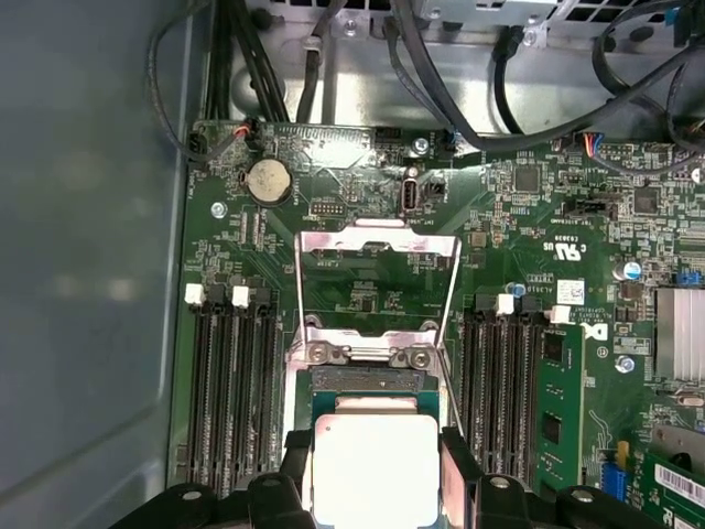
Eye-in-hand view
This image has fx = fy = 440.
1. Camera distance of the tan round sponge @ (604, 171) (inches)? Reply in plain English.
I can't answer that: there isn't a tan round sponge in the photo.
